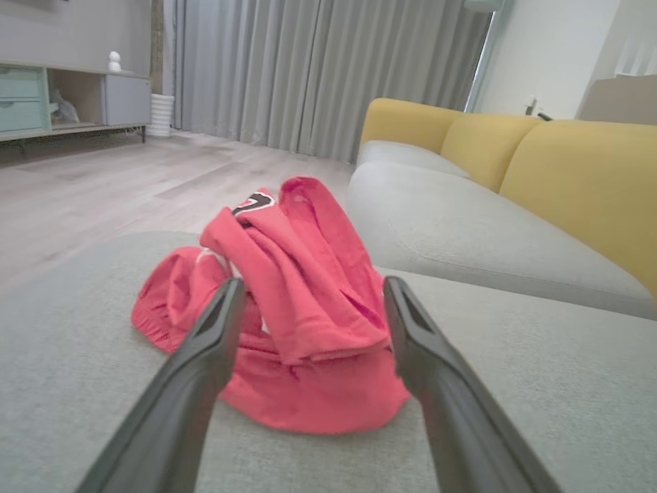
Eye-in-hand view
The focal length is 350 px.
farther object (the point at (x=380, y=177) | the garment at (x=291, y=301)) = The point at (x=380, y=177).
camera range to the point at (x=442, y=76) = 338 cm.
range to the point at (x=523, y=285) = 64 cm.
the point at (x=75, y=123) camera depth = 210 cm.
est. distance the point at (x=380, y=177) to the garment at (x=291, y=301) = 110 cm.
the point at (x=448, y=294) vs the point at (x=42, y=365) farther = The point at (x=448, y=294).
the point at (x=104, y=117) depth from viewpoint = 219 cm.
straight-line distance the point at (x=104, y=117) to the point at (x=442, y=76) = 292 cm.
